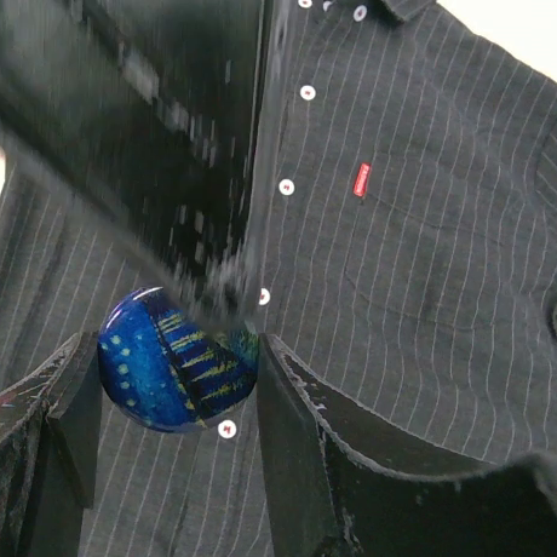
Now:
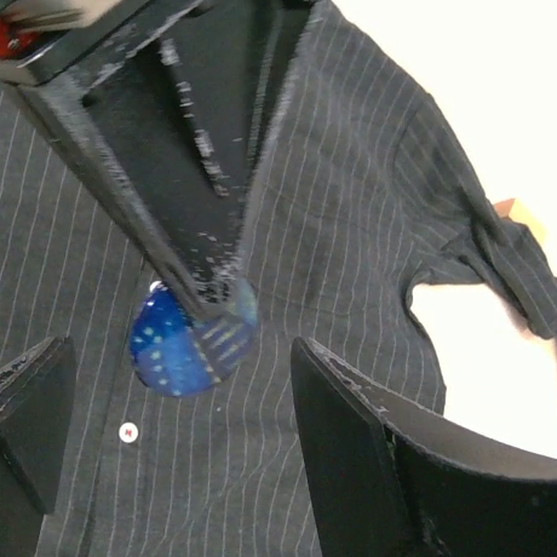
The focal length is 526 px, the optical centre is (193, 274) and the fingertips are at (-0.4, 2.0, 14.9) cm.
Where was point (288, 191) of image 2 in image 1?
[402, 204]
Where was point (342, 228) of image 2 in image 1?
[463, 238]
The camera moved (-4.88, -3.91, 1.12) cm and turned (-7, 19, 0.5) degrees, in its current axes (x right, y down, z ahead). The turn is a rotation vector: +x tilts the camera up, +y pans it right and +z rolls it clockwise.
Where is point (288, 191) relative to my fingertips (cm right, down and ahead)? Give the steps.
Match in image 1: (402, 204)
Lens distortion: small
Without the rotation = (402, 204) rotated by (7, -19, -0.5) degrees = (219, 143)
Shift in x = 219 - 288 = -69 px
Pixels from centre = 219 - 193 = 26 px
Depth = (focal length * move right - pixels from centre * move ahead) / shift = (526 * (-4.88) - 26 * 1.12) / (-69) = (-2566.88 - 29.12) / (-69) = -2596 / (-69) = 37.6 cm
Right of the camera = (x - centre x) * depth / focal length = (288 - 193) * 37.6 / 526 = 6.8 cm
Down from the camera = (y - centre y) * depth / focal length = (191 - 274) * 37.6 / 526 = -5.9 cm
From the fingertips = (right, down, depth) - fingertips = (6.8, -5.9, 37.6) - (-0.4, 2.0, 14.9) = (7.2, -7.9, 22.7) cm
If I closed now, would that point be between the fingertips? no
